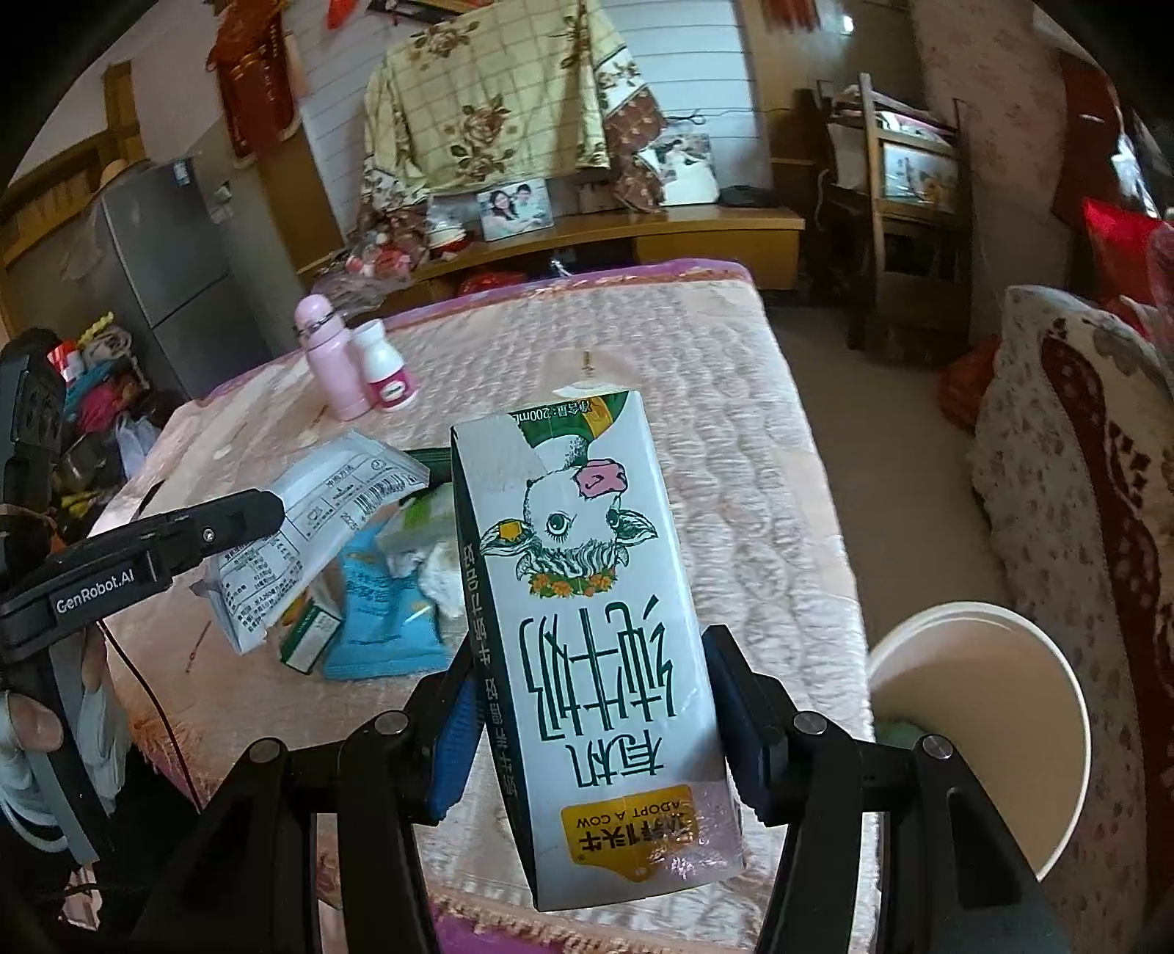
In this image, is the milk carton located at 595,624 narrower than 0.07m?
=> Yes
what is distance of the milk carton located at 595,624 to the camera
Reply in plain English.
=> Seen from the camera, the milk carton located at 595,624 lies at a depth of 8.9cm.
